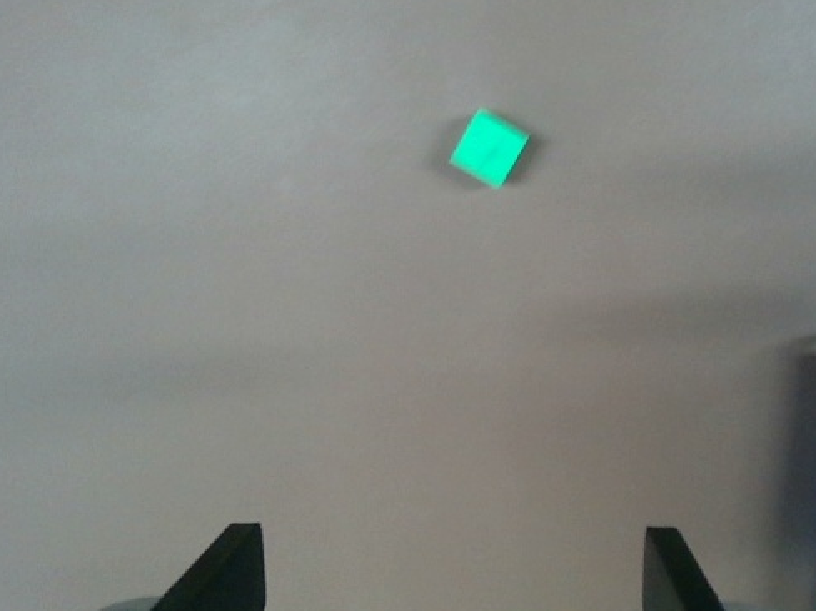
Expressed in the hand's own frame, the displacement to the green cube is 0cm right, 15cm up and 27cm forward.
